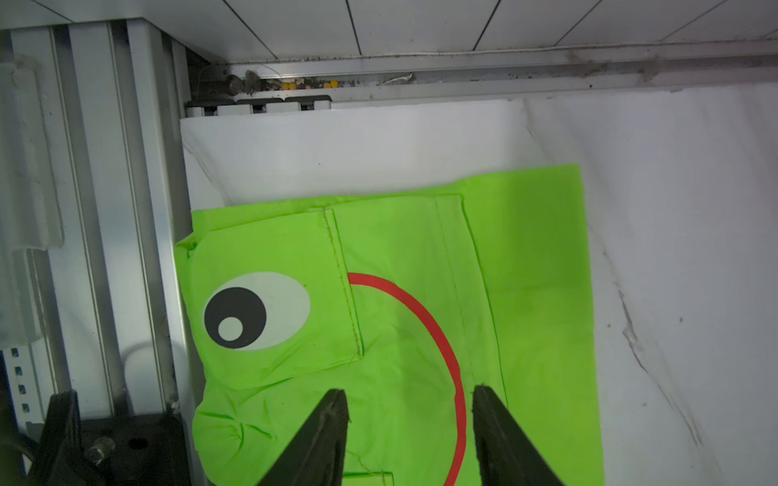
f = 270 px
How far off are the gripper fingertips from the green frog raincoat at pixel (399,294)? [cm]
7 cm
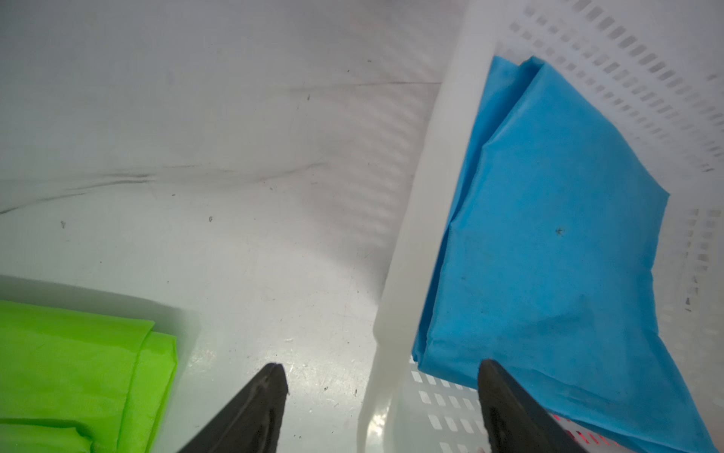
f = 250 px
How far off are the gripper fingertips from the raincoat at pixel (548,236)? [cm]
18 cm
